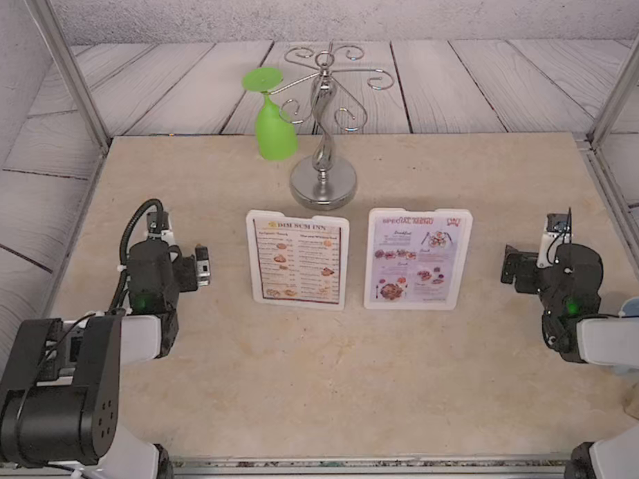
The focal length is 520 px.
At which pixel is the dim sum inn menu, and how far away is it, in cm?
(297, 261), 88.5 cm
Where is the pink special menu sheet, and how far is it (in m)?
(416, 259), 0.889 m
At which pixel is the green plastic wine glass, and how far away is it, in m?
(276, 139), 1.019 m
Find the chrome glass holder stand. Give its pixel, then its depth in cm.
(326, 182), 114.3 cm
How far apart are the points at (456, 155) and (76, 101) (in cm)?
86.3
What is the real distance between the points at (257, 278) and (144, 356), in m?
0.295
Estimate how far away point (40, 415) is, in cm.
45.2
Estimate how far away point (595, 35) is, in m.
1.070
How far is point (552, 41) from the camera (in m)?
1.089
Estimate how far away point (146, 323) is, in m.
0.662
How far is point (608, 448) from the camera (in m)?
0.628
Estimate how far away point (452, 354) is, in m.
0.902
